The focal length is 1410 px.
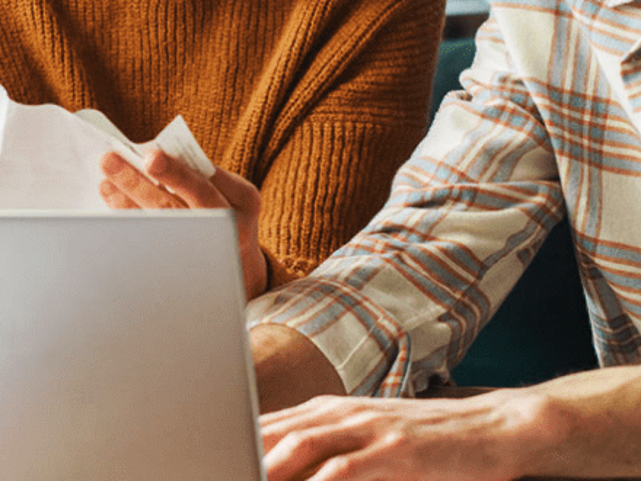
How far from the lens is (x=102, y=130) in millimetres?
845

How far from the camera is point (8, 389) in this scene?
0.46 m

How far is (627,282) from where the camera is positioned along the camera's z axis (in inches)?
38.3

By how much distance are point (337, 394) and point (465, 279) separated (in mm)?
141

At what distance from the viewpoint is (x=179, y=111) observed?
1246 millimetres

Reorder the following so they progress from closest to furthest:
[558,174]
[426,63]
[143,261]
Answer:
[143,261] < [558,174] < [426,63]

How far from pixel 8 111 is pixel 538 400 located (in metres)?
0.36

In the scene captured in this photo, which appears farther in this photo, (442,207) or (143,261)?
(442,207)

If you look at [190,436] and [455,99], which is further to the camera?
[455,99]

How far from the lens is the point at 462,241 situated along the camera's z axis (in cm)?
93

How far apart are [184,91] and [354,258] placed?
1.33 ft

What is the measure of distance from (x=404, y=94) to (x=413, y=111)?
0.02 m

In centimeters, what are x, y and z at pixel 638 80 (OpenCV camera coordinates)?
(20, -10, 92)

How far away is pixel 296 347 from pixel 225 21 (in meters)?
0.51

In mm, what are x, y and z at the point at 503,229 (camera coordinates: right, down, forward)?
(120, -7, 950)

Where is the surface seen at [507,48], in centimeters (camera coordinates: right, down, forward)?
(13, -13, 99)

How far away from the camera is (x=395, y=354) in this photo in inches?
33.1

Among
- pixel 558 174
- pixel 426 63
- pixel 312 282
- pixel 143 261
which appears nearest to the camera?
pixel 143 261

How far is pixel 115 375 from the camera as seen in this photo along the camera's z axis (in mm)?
457

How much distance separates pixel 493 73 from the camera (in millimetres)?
1024

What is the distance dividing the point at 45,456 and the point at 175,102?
80 centimetres

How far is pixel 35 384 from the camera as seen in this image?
0.46 m
